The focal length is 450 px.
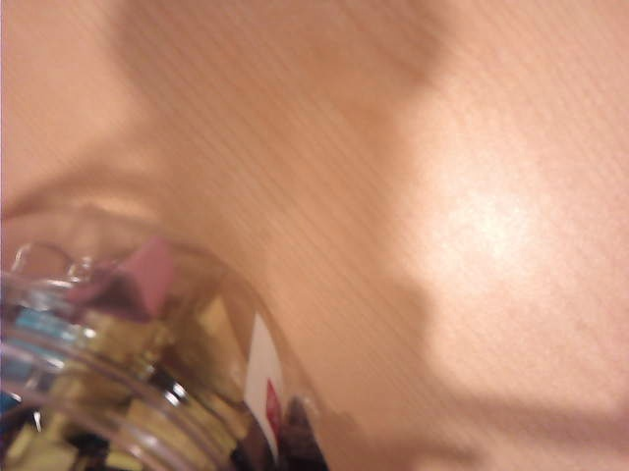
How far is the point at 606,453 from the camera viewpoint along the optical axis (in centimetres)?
11.8

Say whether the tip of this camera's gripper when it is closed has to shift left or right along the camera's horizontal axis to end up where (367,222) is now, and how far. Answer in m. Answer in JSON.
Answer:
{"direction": "right", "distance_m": 0.021}

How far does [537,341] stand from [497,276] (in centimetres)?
2.0

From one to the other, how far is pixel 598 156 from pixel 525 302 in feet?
0.128

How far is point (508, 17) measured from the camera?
102 mm

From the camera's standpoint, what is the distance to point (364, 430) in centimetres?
13.0

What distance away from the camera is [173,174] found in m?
0.125

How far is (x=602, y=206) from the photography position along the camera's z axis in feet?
0.349

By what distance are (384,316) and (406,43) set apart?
0.229 feet

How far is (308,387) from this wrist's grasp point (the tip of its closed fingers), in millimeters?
35

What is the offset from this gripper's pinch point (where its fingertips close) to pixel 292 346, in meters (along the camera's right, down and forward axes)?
(0.001, -0.005, 0.033)

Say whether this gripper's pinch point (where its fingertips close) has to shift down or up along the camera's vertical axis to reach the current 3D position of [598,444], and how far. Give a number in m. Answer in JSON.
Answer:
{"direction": "down", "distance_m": 0.019}

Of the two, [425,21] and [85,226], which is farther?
[85,226]

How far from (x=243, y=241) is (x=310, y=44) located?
55mm

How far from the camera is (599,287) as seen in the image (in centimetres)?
11.0

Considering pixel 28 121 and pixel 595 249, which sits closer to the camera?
pixel 595 249

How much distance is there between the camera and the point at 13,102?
13.0 centimetres

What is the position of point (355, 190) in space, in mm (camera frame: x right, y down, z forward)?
(9, -11, 117)

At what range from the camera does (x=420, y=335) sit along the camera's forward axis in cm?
12.1

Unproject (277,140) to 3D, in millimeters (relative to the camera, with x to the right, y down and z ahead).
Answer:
(-11, -25, 118)

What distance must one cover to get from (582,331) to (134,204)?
0.125m

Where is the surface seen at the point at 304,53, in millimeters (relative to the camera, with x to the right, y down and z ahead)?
(-4, -45, 112)

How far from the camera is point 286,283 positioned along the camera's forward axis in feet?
0.410

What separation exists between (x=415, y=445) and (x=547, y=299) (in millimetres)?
55
